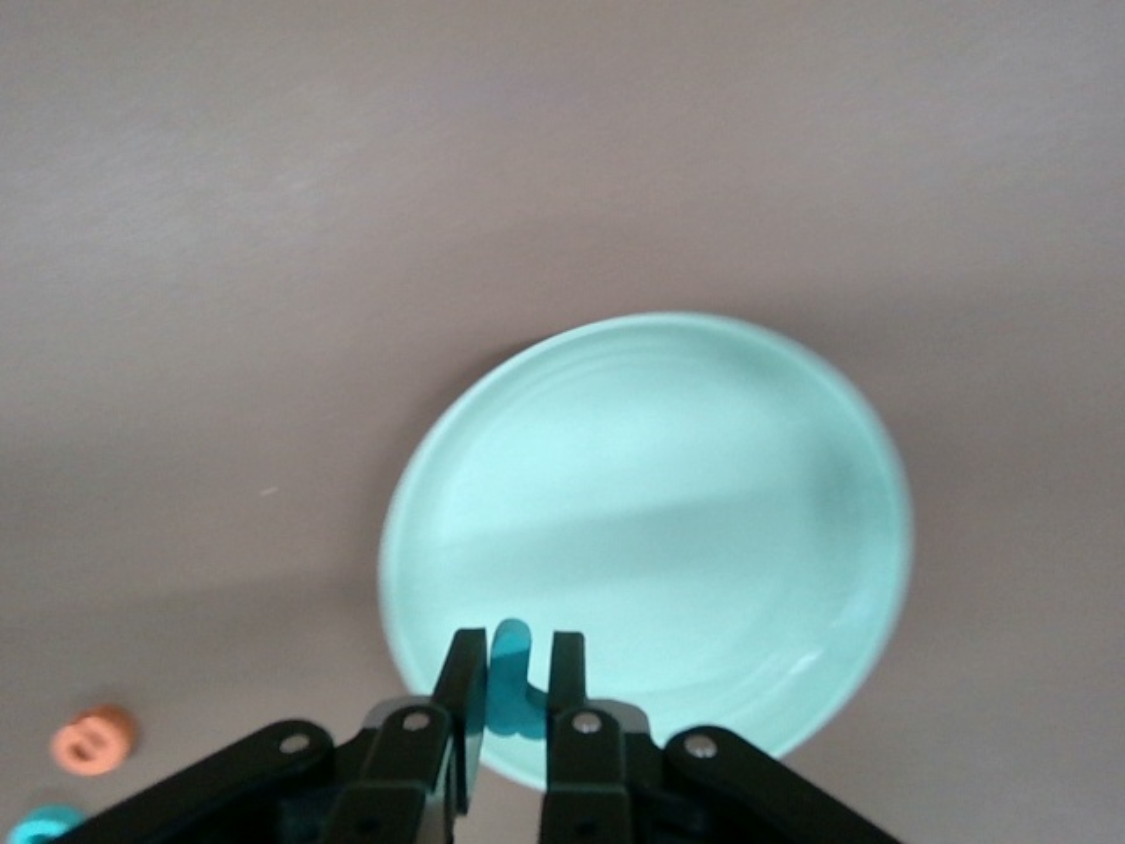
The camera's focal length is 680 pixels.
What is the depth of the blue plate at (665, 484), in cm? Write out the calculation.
Actual size ≈ 19.6 cm
Edge pixels: (406, 470), (908, 574)
Apparent size = √((908 − 406)² + (574 − 470)²) = 513 px
Distance from the camera = focal length × actual size / apparent size = 680 × 19.6 / 513 = 26.0 cm
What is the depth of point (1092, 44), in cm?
25.1
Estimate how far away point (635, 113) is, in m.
0.241
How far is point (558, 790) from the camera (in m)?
0.095
